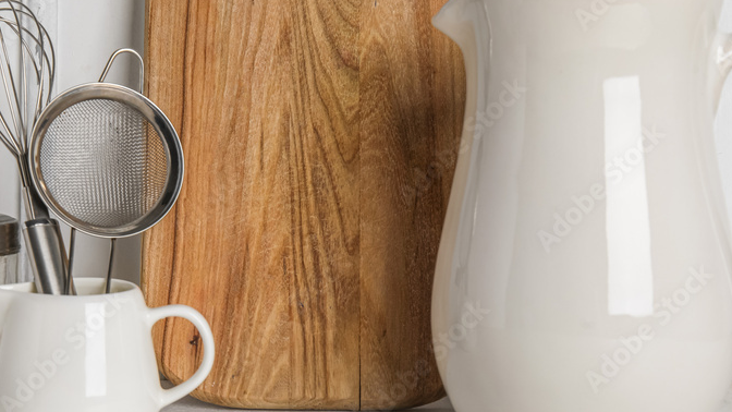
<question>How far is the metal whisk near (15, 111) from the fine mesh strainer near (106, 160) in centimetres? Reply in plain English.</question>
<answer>~10.9 cm</answer>
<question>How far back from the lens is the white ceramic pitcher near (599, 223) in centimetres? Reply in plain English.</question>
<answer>56.0 cm, roughly.</answer>
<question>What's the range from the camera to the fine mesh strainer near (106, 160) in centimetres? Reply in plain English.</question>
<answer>I'd say 63.7 cm.</answer>
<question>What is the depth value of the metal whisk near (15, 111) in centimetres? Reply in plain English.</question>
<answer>Close to 71.8 cm.</answer>
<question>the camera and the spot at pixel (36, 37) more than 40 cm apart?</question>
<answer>yes</answer>
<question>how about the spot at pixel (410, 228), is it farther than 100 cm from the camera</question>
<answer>no</answer>
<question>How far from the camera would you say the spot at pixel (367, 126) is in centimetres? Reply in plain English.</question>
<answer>It's about 67.9 cm away.</answer>
